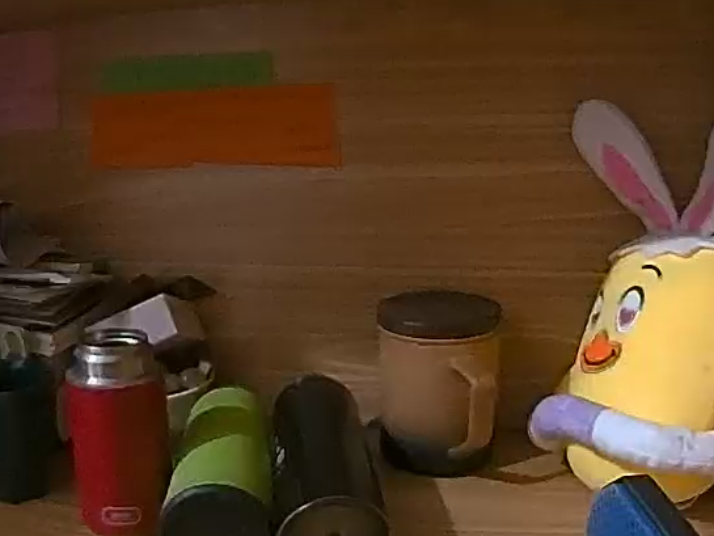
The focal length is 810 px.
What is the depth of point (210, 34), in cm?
63.0
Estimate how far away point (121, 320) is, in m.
0.62
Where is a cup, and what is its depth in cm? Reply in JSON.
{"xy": [8, 396], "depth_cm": 51.0}
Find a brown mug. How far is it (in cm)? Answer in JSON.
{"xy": [438, 342], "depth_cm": 53.3}
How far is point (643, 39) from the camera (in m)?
0.53
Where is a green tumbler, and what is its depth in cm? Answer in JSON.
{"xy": [211, 526], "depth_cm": 43.0}
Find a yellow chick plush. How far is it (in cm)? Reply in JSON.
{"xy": [670, 367], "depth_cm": 43.2}
